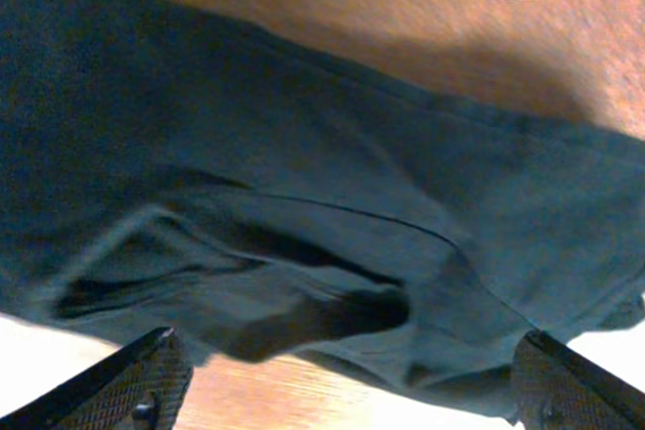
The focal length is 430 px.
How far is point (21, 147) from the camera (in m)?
0.180
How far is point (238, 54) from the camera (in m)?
0.164
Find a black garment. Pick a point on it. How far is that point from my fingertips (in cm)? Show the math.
Where the fingertips would meet: at (348, 352), depth ≈ 9.5 cm
Black garment: at (201, 181), depth ≈ 17.4 cm
Forward = object depth − fingertip depth = 17.4 − 9.5 = 7.9 cm
Right of the fingertips ≈ -6.0 cm
Down from the fingertips ≈ -4.0 cm
Total distance = √(forward² + right² + down²) = √(7.9² + (-6.0)² + (-4.0)²) = 10.7 cm
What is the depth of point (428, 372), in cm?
18.2
